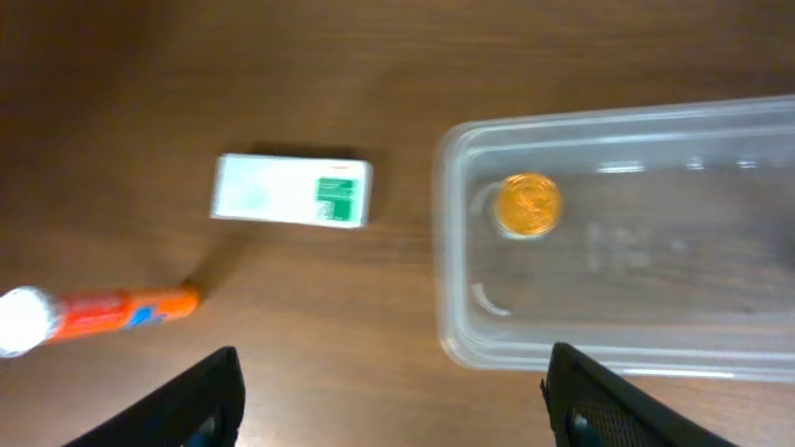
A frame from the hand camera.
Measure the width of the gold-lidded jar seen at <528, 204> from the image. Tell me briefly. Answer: My estimate is 4.3 centimetres.
